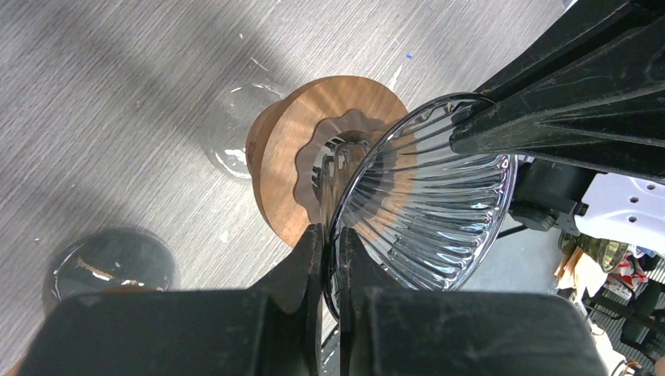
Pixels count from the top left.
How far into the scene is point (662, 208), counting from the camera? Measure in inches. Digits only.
12.0

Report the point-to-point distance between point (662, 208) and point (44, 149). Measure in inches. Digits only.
19.4

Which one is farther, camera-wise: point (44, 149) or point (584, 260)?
point (584, 260)

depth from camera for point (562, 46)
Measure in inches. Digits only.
4.2

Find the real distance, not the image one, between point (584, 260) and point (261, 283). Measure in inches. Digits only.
31.6

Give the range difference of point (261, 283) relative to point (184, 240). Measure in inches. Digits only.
-8.5

